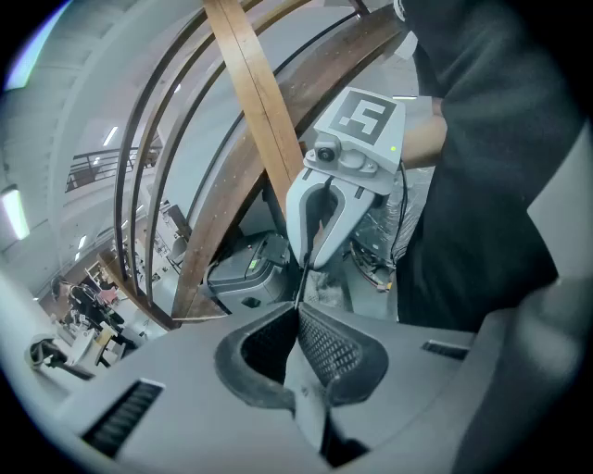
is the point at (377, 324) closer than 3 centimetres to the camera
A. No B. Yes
A. No
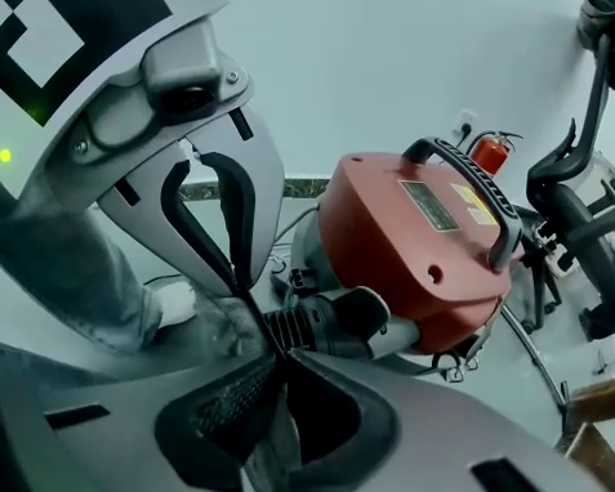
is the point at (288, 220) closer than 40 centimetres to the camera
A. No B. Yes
A. No
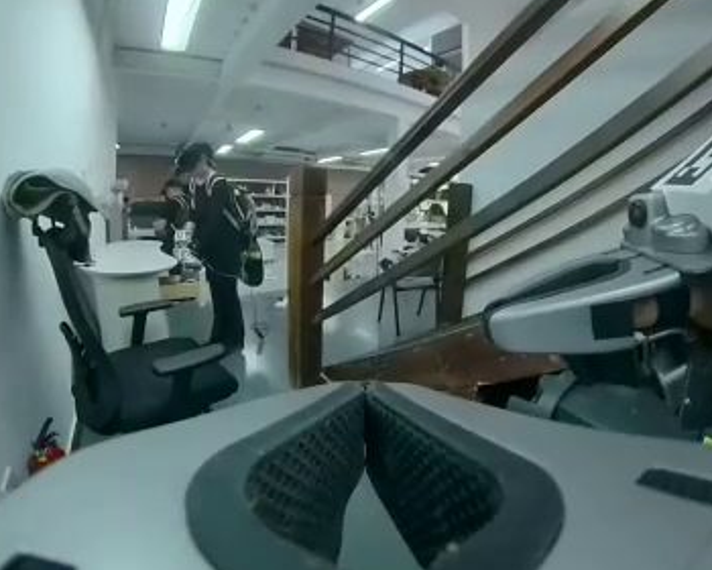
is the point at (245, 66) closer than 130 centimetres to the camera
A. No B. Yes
A. No
